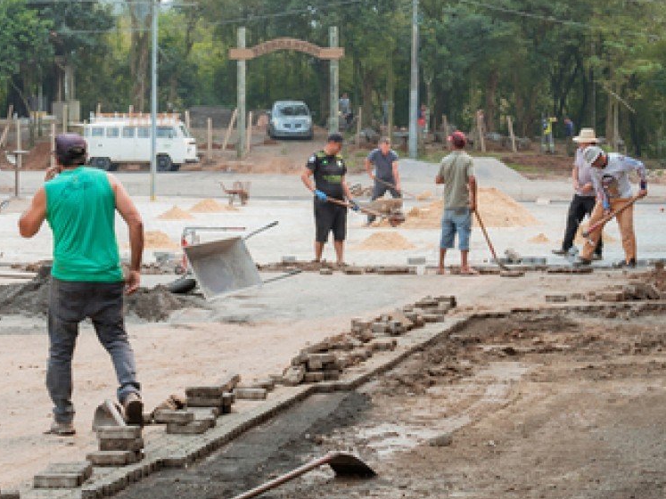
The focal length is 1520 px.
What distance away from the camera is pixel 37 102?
72575mm

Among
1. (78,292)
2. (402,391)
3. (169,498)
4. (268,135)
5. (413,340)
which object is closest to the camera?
(169,498)

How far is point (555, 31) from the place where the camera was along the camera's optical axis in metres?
71.3

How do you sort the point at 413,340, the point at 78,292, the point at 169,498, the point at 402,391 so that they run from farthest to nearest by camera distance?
the point at 413,340 → the point at 402,391 → the point at 78,292 → the point at 169,498

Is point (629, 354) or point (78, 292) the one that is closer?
point (78, 292)

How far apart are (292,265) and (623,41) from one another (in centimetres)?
4913

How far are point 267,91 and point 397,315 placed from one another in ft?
212

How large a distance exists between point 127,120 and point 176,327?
45606 millimetres

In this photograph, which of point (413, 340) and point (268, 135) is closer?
point (413, 340)

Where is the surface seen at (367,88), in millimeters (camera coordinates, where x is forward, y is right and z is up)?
(74754, 1689, 7916)

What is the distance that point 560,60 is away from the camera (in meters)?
73.1

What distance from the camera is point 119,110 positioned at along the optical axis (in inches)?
2998

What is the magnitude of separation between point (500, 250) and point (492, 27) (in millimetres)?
45547

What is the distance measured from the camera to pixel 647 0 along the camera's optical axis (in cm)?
6881

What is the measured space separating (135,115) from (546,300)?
158 ft

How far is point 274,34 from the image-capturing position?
75.8 m

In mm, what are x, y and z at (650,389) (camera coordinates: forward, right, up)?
(12136, 2448, -1079)

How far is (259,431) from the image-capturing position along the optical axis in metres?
9.78

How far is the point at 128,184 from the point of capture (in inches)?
2064

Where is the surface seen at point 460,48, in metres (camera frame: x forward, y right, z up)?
(71.19, 5.92, 9.39)

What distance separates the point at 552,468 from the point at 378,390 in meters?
2.92

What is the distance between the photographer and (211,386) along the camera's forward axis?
10.0 metres

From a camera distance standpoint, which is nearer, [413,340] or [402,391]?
[402,391]
